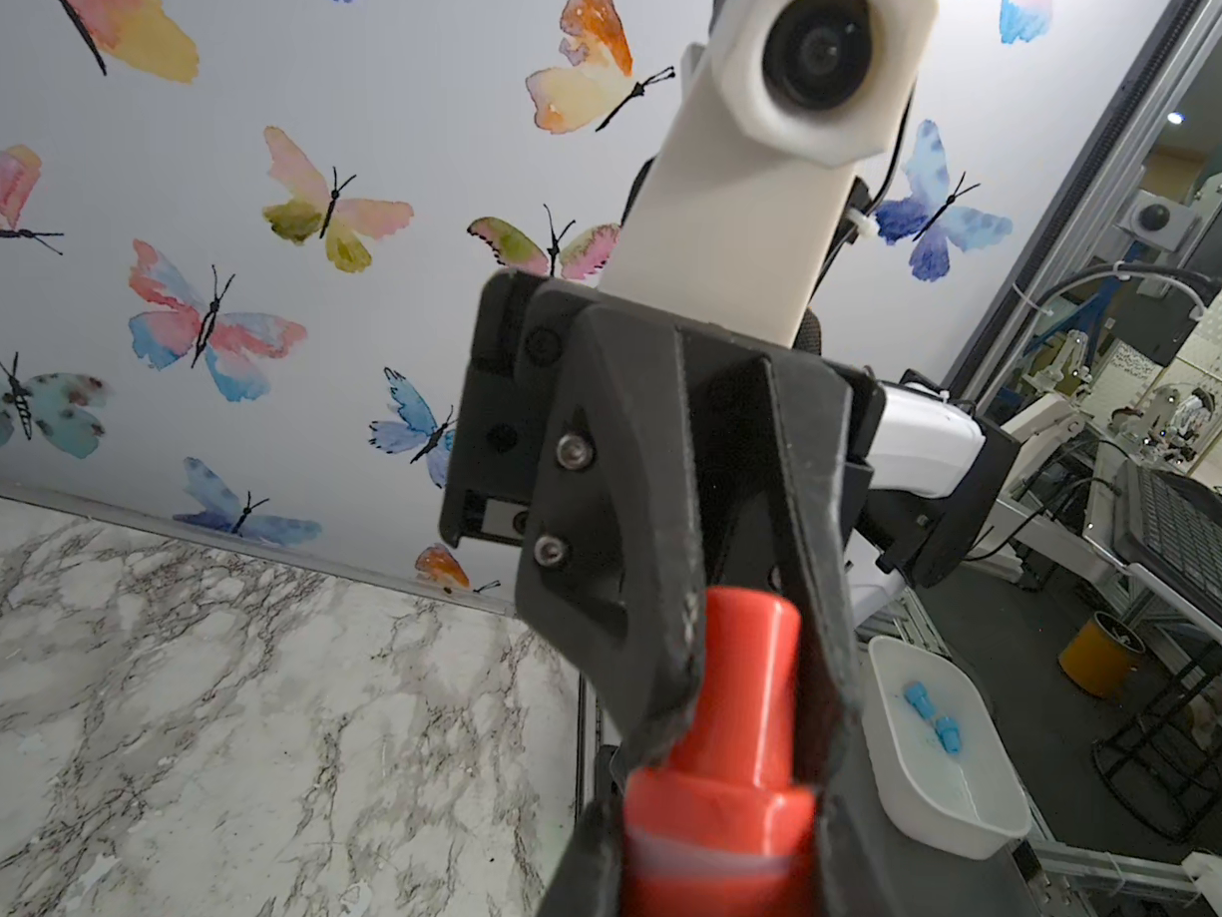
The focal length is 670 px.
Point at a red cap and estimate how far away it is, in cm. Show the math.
Location: (722, 899)
Edge pixels: (631, 774), (791, 773)
Span in pixels = sqrt((791 - 631)**2 + (774 - 773)**2) = 160 px
Real span ~ 1.9 cm
Depth = focal length * real span / span in pixels = 670 * 1.9 / 160 = 8.0 cm
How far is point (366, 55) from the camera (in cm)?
53.6
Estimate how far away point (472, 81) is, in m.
0.555
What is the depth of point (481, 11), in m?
0.531
